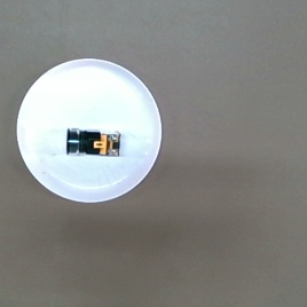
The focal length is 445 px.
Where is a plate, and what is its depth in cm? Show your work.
Pixel: (89, 182)
Edges: (16, 130), (162, 130)
Size in pixels = 162 - 16 = 146 px
Actual size: about 18.7 cm
Distance = focal length * actual size / size in pixels = 445 * 18.7 / 146 = 57.0 cm
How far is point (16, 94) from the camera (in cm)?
58.0
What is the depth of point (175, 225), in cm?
61.1
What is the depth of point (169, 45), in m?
0.569
